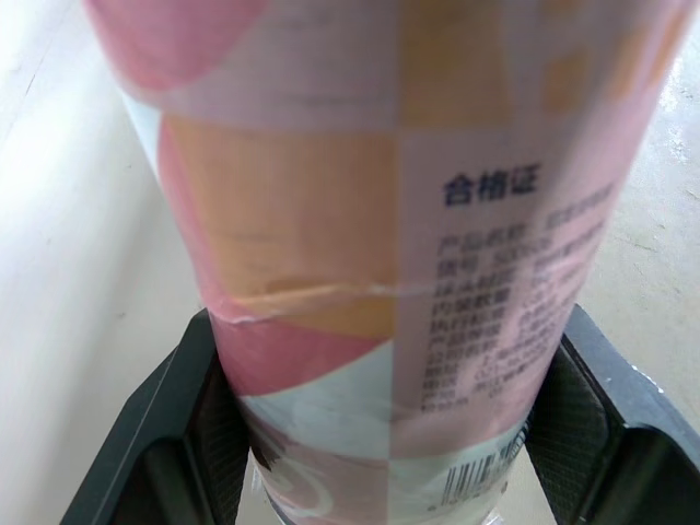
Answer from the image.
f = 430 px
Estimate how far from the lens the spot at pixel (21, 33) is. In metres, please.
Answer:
0.22m
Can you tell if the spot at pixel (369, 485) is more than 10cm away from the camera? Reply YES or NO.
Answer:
NO
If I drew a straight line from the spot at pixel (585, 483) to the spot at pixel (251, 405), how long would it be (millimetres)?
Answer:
50mm
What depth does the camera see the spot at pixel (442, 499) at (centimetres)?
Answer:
6cm
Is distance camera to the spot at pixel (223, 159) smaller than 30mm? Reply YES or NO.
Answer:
NO
